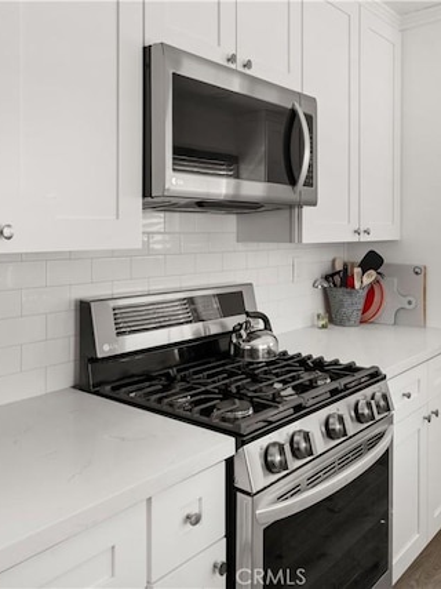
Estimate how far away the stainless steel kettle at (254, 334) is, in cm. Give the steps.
Endpoints: (254, 311), (255, 362)
True size ≈ 18.4 cm
Size in pixels = √((255 - 254)² + (362 - 311)²) = 51 px
Focal length ≈ 570 px
Distance from the camera = focal length · true size / size in pixels = 570 · 18.4 / 51 = 205.6 cm
